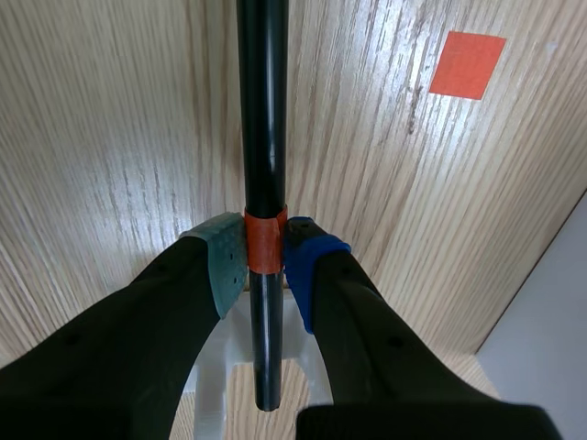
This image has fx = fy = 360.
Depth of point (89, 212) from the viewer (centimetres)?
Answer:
12.3 cm
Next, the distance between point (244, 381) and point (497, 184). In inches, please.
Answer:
6.9 in
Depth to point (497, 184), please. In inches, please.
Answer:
5.7 in
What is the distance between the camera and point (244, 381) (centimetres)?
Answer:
21.5 cm
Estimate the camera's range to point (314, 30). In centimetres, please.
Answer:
9.9 cm
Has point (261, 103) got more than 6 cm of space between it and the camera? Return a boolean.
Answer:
True
